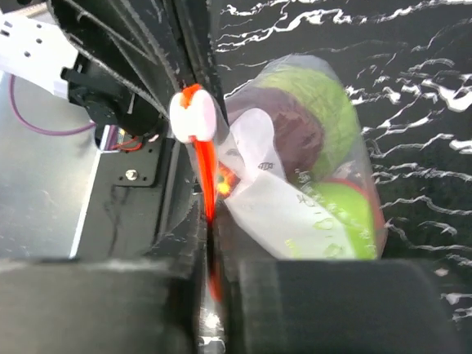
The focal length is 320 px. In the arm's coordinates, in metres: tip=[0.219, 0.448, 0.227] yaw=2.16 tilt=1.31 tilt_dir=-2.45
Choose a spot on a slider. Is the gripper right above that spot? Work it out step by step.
Slider: pixel (193, 115)
Spot straight below the gripper: (287, 257)
Offset right in the image ≈ 0.017 m, ignoring height (the point only appears left of the landing spot because of the viewpoint)
Offset up in the image ≈ 0.011 m
Image right, in the arm's axes = (cos(yaw), sin(yaw)) = (cos(2.16), sin(2.16)) = (-0.556, 0.831)
Image up, in the arm's axes = (-sin(yaw), cos(yaw)) = (-0.831, -0.556)
Move = offset right * image right + offset up * image up = 0.017 * (-0.556, 0.831) + 0.011 * (-0.831, -0.556) = (-0.019, 0.008) m
New position = tip + move = (0.219, 0.448) + (-0.019, 0.008) = (0.200, 0.456) m
Length of the move = sqrt((-0.019)^2 + 0.008^2) = 0.021 m
Lined up (within 0.02 m)? 0.021 >= 0.02, so no
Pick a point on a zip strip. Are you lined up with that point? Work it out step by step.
Zip strip: pixel (209, 183)
Spot straight below the gripper: (287, 257)
Offset right in the image ≈ 0.015 m, ignoring height (the point only appears left of the landing spot because of the viewpoint)
Offset up in the image ≈ -0.005 m, ignoring height (the point only appears above the landing spot because of the viewpoint)
Image right, in the arm's axes = (cos(yaw), sin(yaw)) = (cos(2.16), sin(2.16)) = (-0.556, 0.831)
Image up, in the arm's axes = (-sin(yaw), cos(yaw)) = (-0.831, -0.556)
Move = offset right * image right + offset up * image up = 0.015 * (-0.556, 0.831) + (-0.005) * (-0.831, -0.556) = (-0.004, 0.015) m
New position = tip + move = (0.219, 0.448) + (-0.004, 0.015) = (0.215, 0.463) m
Length of the move = sqrt((-0.004)^2 + 0.015^2) = 0.016 m
Lined up (within 0.02 m)? 0.016 < 0.02, so yes
